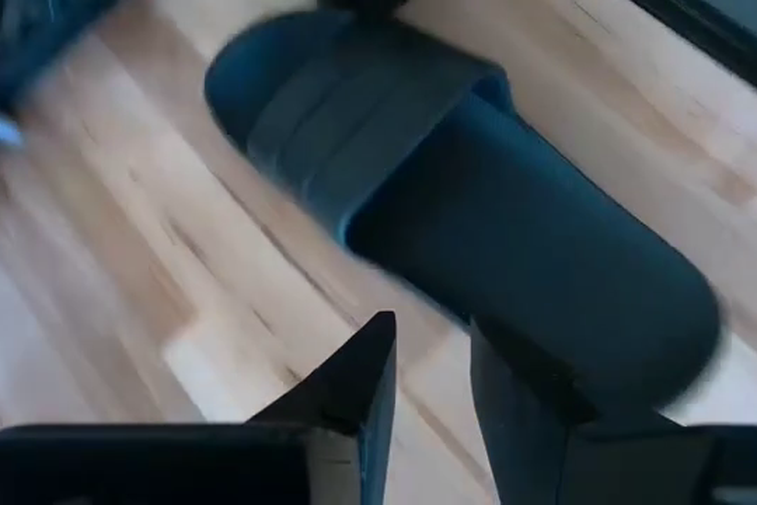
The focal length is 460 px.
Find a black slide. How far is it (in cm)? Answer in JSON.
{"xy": [365, 114], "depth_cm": 18.5}
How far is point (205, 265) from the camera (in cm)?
25.2
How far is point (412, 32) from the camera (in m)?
0.20
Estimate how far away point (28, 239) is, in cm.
27.6
